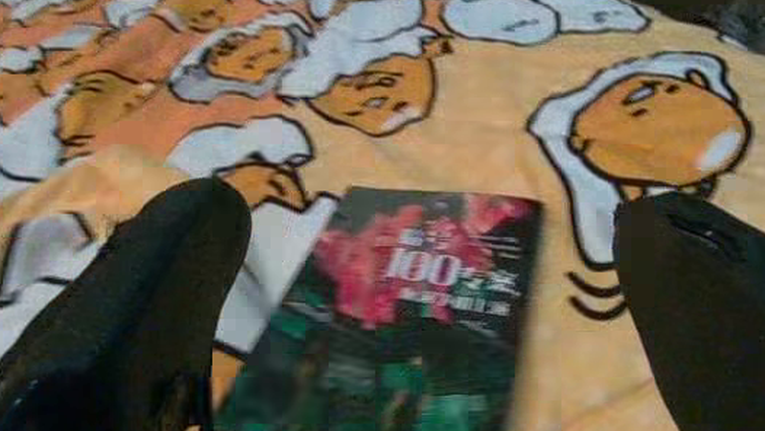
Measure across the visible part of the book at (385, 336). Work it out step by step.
True span ≈ 13.1 cm
Edge pixels: (276, 311), (516, 366)
Apparent span = sqrt((516 - 276)^2 + (366 - 311)^2) = 246 px
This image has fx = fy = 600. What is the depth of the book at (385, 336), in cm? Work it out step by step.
Distance from the camera = focal length * true span / apparent span = 600 * 13.1 / 246 = 32.0 cm
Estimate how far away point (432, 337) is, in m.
0.312
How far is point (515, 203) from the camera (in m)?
0.376
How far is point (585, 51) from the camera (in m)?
0.516
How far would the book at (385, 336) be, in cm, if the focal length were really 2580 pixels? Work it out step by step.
Distance from the camera = focal length * true span / apparent span = 2580 * 13.1 / 246 = 137.4 cm
